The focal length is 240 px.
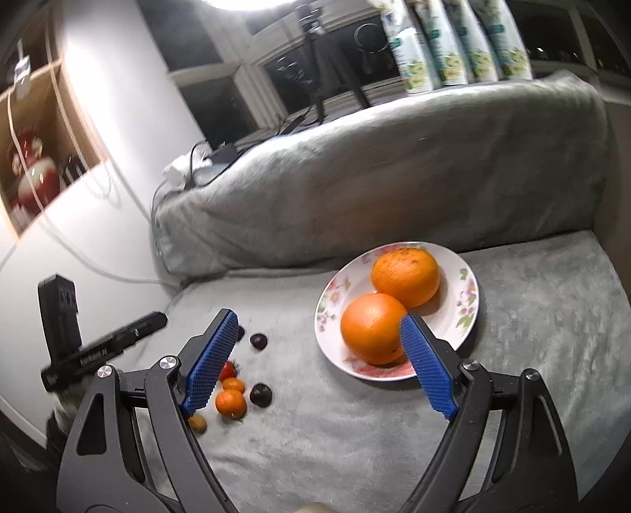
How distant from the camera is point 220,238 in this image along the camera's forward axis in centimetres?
40.4

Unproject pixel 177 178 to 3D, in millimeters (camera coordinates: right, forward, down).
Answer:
(-281, 416, -141)

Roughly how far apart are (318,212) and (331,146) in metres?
0.084

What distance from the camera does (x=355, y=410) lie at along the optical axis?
0.619ft

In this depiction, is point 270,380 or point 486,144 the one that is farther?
point 270,380

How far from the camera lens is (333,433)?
0.177 metres

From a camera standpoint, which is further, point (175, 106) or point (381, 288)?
point (175, 106)

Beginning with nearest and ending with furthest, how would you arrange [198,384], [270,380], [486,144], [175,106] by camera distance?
[198,384] → [486,144] → [270,380] → [175,106]

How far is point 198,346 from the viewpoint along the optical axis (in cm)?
8.4

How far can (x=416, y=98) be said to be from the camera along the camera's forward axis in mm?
204

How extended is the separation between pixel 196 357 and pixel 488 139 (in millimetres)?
286

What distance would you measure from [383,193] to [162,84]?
2.393 ft

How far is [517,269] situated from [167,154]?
0.769 metres

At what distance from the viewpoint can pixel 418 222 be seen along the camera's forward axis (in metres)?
0.272

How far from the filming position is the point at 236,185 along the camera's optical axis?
1.041 feet

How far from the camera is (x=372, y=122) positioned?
0.727ft

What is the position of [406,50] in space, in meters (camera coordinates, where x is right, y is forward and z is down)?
(0.142, 0.270, -0.314)

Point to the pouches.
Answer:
[453,43]
